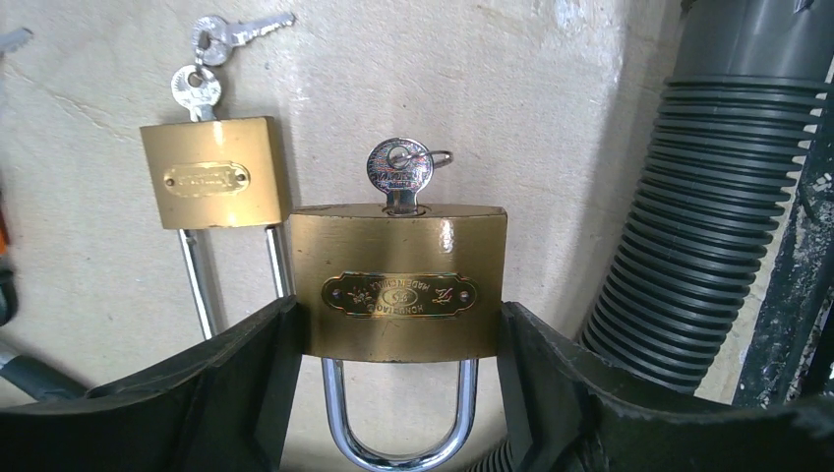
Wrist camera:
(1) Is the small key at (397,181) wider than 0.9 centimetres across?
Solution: yes
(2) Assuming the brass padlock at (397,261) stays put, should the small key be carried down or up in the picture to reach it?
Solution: down
